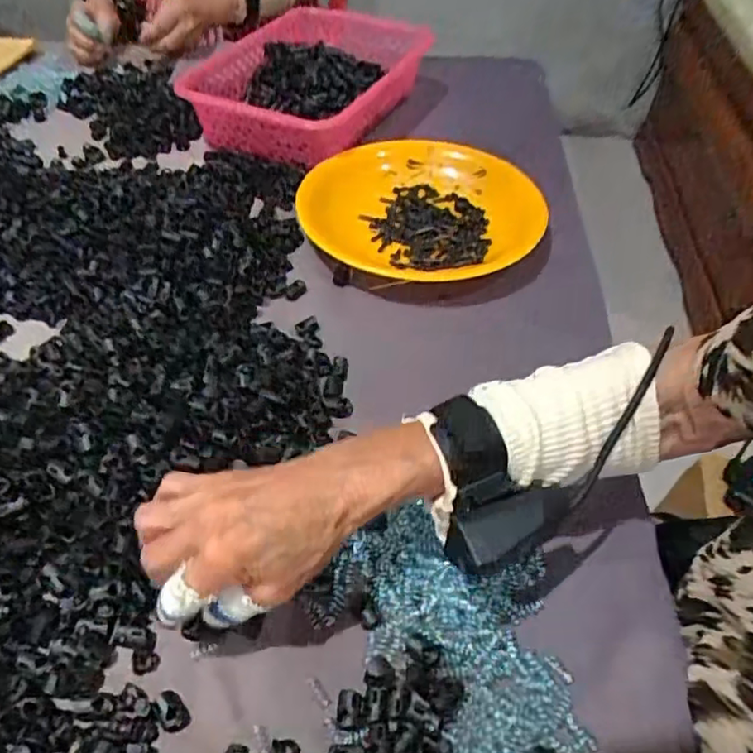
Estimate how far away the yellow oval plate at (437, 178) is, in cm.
65.1
